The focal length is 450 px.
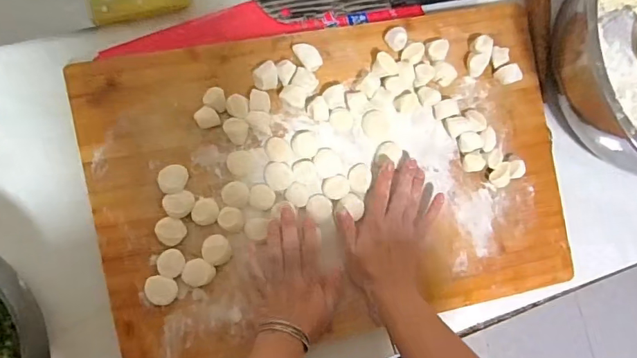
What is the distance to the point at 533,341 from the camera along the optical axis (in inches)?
53.73

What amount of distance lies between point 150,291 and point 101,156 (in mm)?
162

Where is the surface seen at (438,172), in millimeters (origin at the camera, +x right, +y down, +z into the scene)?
(151, -7, 567)

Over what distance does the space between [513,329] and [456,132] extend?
1066mm

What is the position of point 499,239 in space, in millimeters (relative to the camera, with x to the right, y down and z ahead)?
(233, 79, 572)

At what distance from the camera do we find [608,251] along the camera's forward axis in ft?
2.03

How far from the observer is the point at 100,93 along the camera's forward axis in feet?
1.73

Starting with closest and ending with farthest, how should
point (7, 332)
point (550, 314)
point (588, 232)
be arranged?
point (7, 332)
point (588, 232)
point (550, 314)

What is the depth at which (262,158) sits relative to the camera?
542 millimetres

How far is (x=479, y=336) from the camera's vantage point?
133.9cm

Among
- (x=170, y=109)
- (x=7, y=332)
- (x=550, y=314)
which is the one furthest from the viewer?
(x=550, y=314)

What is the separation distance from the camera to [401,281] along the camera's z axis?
511mm

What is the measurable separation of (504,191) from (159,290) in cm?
43.5

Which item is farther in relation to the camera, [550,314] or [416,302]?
[550,314]

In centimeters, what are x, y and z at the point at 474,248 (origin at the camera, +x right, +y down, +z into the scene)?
(20.0, 9.0, 56.9)

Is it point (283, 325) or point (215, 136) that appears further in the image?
point (215, 136)

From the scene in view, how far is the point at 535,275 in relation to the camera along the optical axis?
578 millimetres

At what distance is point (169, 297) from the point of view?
0.51 meters

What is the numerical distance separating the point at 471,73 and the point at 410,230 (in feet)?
0.70

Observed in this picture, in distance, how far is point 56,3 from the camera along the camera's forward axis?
1.792 ft

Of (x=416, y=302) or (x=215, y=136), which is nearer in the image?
(x=416, y=302)

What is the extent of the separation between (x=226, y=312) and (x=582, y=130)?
0.50 meters

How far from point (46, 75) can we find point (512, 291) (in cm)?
62.8
